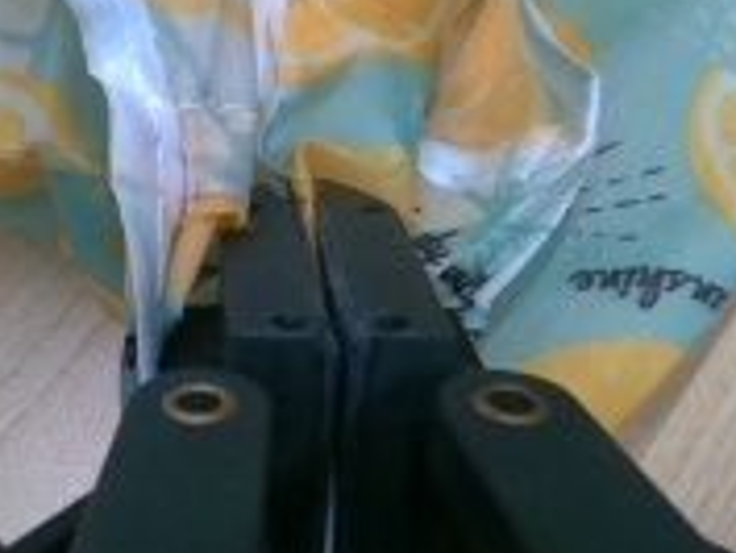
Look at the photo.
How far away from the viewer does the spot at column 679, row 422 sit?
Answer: 12 centimeters.
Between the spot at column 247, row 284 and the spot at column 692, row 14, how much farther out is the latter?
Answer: 5 centimeters.
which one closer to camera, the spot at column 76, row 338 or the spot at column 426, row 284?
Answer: The spot at column 426, row 284.
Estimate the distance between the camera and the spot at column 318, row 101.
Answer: 11 centimeters.
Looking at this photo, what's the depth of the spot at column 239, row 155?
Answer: 9 centimeters.
